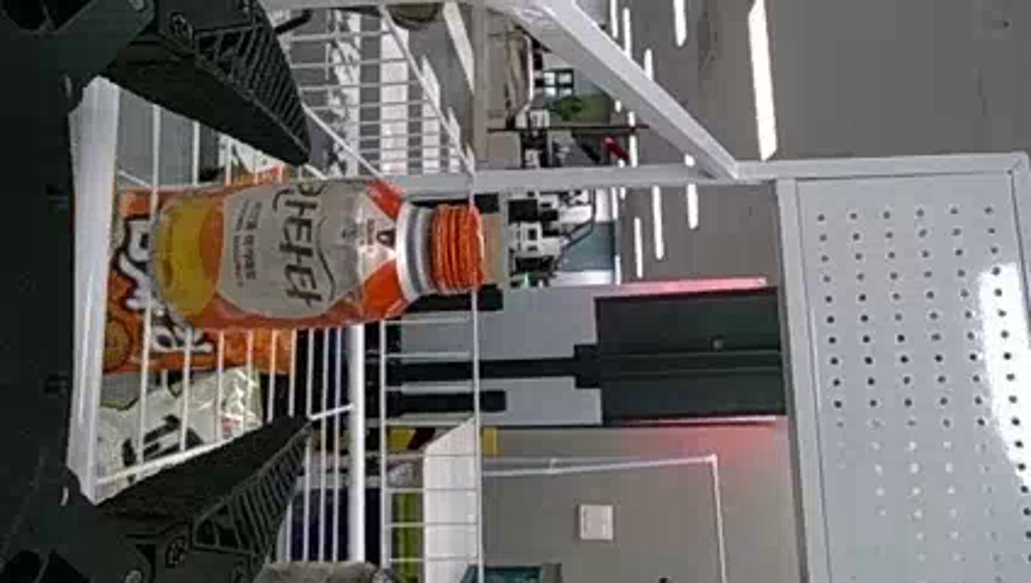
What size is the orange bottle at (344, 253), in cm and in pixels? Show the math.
Real size: about 12.7 cm
Endpoints: (153, 258), (482, 250)
Size in the image = sqrt((482 - 153)^2 + (258 - 250)^2) = 329 px
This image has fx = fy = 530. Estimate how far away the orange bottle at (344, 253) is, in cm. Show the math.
Distance from the camera = focal length * real size / size in the image = 530 * 12.7 / 329 = 20.5 cm
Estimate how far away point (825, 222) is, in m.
0.407
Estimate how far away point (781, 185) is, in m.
0.411
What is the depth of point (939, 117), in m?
2.173
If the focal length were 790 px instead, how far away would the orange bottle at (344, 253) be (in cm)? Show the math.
Distance from the camera = focal length * real size / size in the image = 790 * 12.7 / 329 = 30.5 cm
